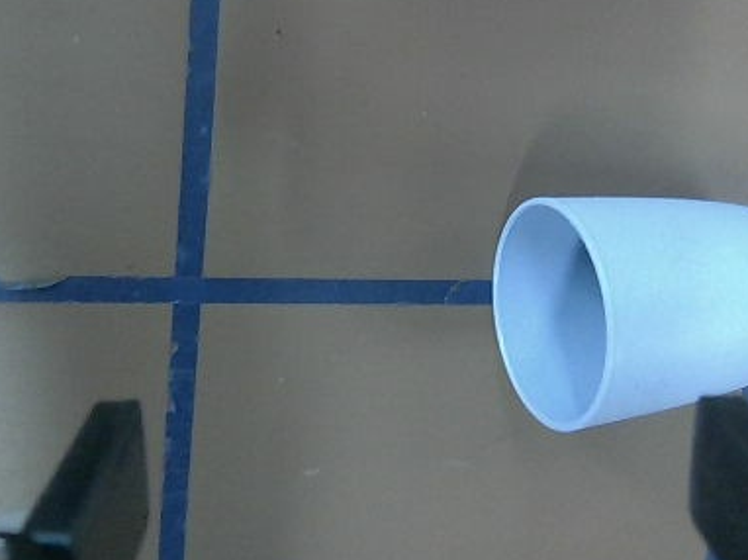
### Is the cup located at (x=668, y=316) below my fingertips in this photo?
no

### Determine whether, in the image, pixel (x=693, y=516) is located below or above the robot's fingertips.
below

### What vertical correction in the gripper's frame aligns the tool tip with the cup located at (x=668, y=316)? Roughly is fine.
1 inch down

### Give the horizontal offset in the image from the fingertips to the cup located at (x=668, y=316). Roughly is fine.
3 inches to the right

